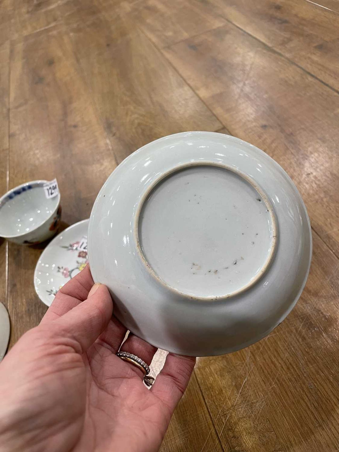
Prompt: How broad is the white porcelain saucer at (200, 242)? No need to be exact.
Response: 14 cm.

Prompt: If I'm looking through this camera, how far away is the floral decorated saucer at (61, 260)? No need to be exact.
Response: 43 cm.

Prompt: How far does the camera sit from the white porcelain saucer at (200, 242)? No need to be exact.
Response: 26 cm.

